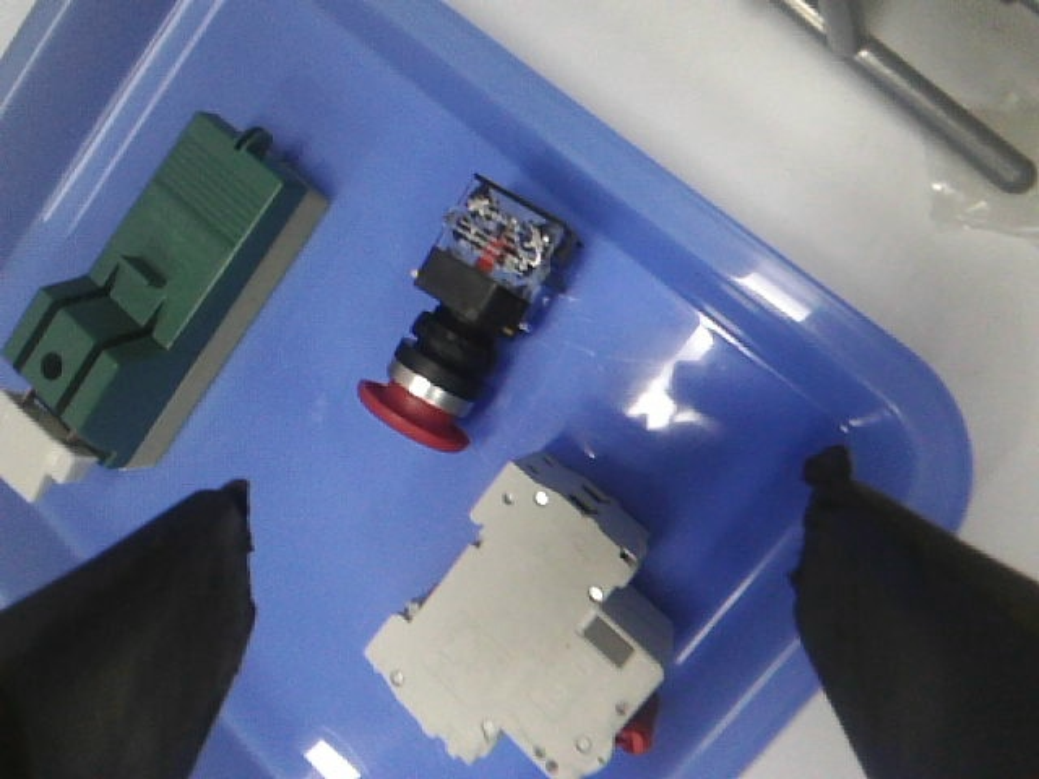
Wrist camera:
the green block at 120,348 size along longest axis (centimetres): 11.1
depth at the green block at 120,348 (centimetres): 25.1
line length the green block at 120,348 to the blue tray at 690,369 (centimetres): 17.7
the blue tray at 690,369 camera range (centimetres): 24.1
